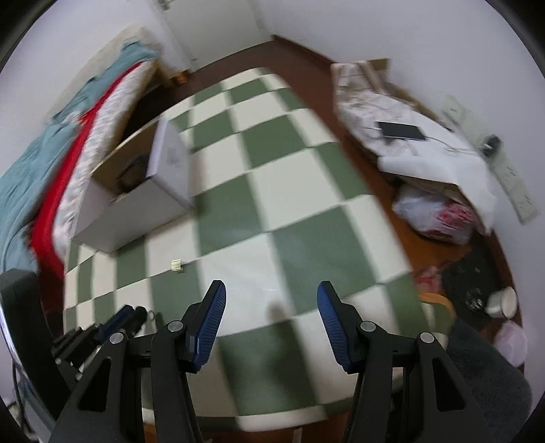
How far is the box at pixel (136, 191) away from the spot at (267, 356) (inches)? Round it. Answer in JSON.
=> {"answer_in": 8}
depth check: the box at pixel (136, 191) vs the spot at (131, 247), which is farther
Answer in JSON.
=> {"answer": "spot at (131, 247)"}
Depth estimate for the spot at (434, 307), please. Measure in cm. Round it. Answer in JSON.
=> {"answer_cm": 19}
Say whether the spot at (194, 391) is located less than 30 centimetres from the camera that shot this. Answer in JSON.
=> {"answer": true}
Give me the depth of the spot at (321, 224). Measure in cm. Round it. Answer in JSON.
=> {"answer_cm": 18}
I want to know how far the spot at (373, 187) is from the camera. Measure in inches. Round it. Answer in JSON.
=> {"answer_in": 26}
